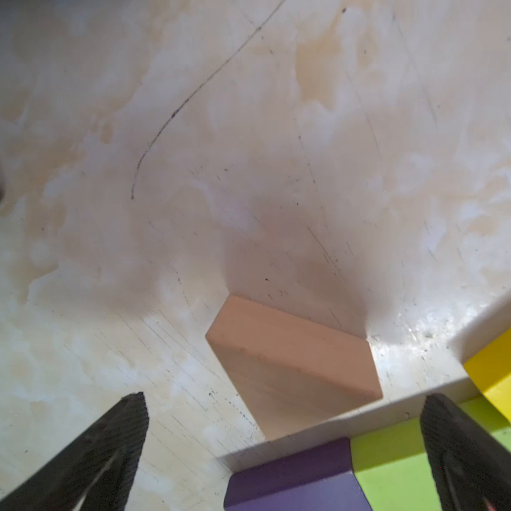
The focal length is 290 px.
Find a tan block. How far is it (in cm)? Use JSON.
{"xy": [293, 363], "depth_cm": 9.3}
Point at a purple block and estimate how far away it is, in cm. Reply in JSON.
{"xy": [293, 487], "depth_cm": 12.3}
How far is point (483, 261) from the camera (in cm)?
10.5
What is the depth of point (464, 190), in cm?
10.0
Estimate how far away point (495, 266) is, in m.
0.105
